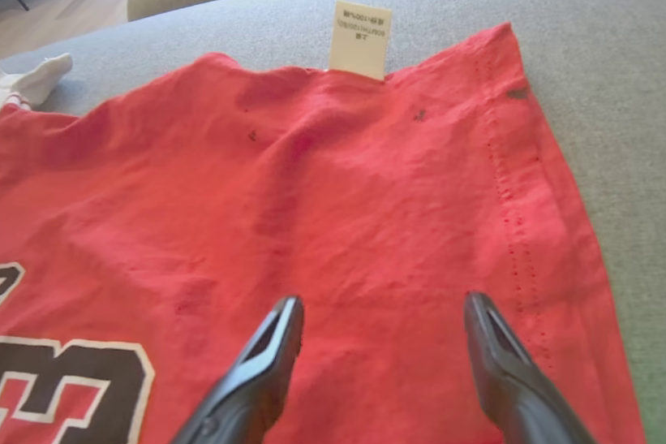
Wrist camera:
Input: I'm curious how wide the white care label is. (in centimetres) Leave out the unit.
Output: 2.4
